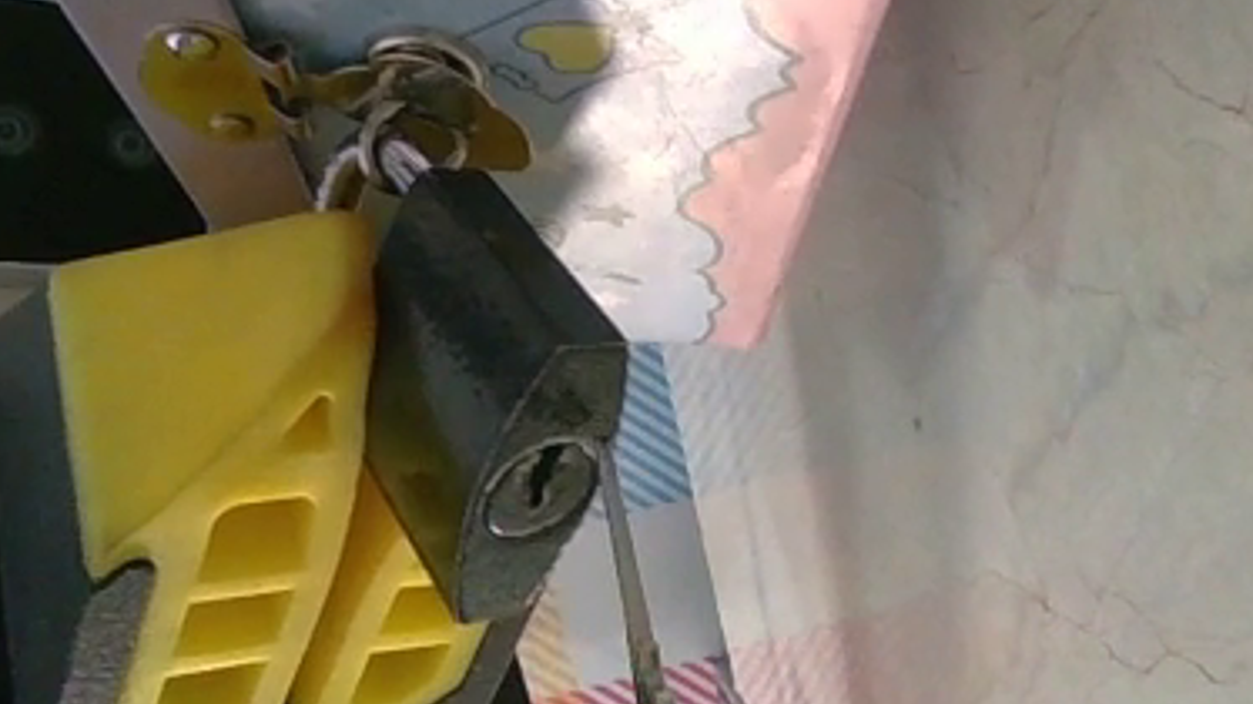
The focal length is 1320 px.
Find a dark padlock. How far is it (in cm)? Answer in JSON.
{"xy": [484, 370], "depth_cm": 11.0}
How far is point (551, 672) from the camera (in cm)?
70.7
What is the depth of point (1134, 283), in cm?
16.6
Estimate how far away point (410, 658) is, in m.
0.158
